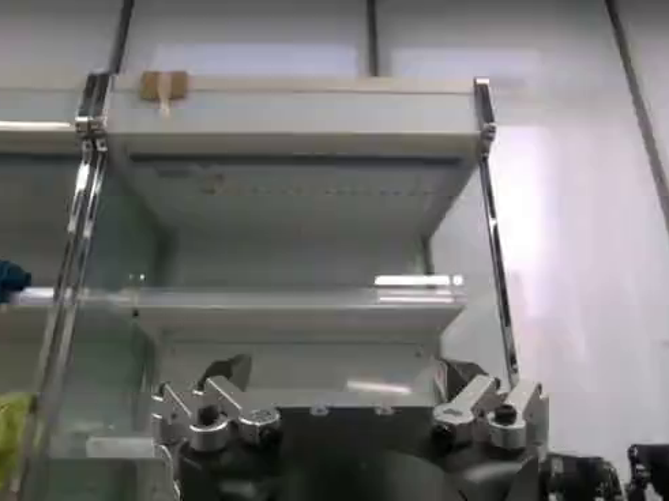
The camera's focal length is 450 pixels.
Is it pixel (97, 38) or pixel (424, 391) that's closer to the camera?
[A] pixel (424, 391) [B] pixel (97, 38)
[A] pixel (424, 391)
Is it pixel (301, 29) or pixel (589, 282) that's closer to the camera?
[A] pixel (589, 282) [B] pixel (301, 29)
[A] pixel (589, 282)
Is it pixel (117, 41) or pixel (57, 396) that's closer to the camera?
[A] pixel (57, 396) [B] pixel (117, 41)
[A] pixel (57, 396)
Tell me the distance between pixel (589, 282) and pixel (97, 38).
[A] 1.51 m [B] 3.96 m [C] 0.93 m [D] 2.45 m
[D] 2.45 m
